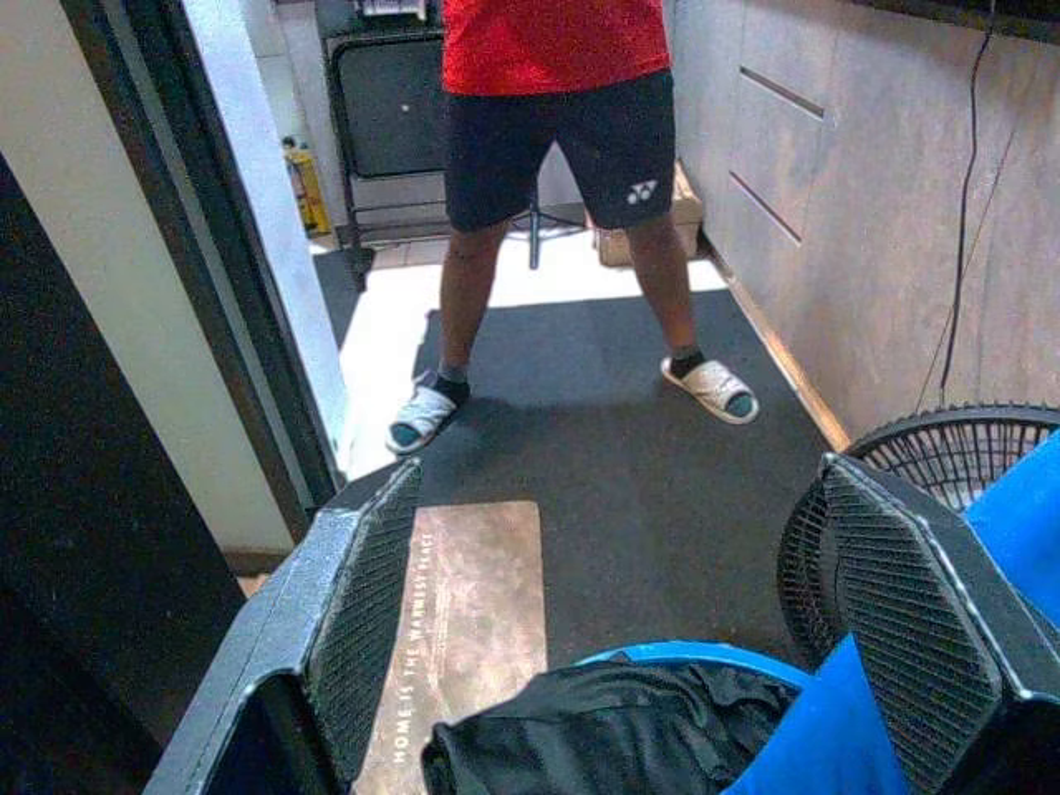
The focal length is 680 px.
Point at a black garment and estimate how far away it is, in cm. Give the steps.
Pixel: (494, 189)
Edge pixels: (448, 159), (674, 148)
Span in pixels = sqrt((674 - 448)^2 + (159 - 148)^2) = 226 px
Physical span: about 38.0 cm
Depth = focal length * physical span / span in pixels = 680 * 38.0 / 226 = 114.3 cm
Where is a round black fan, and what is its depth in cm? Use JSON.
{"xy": [951, 451], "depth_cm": 56.9}
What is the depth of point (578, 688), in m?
0.406
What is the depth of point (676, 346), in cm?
138.6
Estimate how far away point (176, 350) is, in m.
0.879
